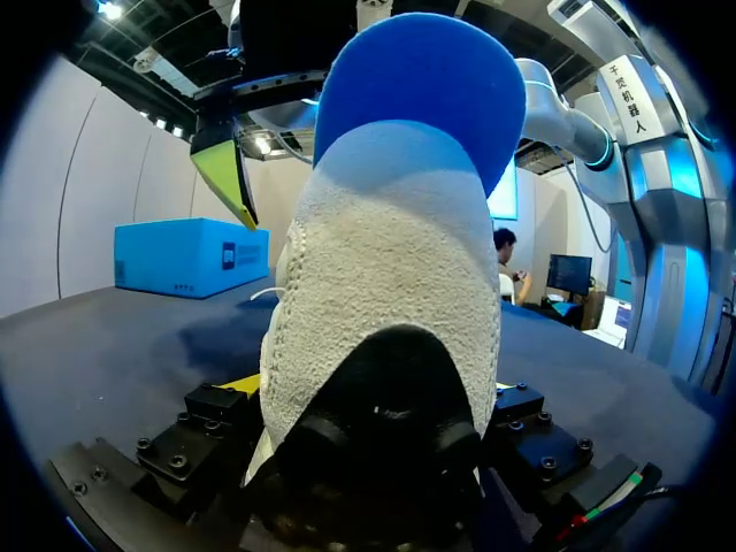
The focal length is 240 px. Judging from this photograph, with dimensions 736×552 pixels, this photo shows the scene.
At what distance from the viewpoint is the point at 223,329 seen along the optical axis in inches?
9.48

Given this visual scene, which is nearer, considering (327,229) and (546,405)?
(327,229)

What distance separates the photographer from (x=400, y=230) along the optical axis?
0.060 m

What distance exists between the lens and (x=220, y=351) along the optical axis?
18.8 cm

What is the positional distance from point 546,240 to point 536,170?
2152 millimetres

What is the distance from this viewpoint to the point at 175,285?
0.344m

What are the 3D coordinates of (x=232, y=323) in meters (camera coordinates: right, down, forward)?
(-0.164, 0.052, 0.266)

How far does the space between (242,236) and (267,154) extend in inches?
203.22

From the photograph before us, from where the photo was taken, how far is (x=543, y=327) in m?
0.315

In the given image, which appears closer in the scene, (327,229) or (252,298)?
(327,229)

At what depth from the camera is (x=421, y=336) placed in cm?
5.3

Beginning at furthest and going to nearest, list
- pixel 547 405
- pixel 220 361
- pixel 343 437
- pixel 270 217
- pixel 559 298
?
1. pixel 270 217
2. pixel 559 298
3. pixel 220 361
4. pixel 547 405
5. pixel 343 437

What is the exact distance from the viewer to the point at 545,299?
1972 mm

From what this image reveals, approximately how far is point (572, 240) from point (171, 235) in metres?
3.463

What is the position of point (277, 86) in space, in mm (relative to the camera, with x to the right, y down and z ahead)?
(-55, -121, 108)

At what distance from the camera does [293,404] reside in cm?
5.2

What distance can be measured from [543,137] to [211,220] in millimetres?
670

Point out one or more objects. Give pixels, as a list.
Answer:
- insole (426, 81)
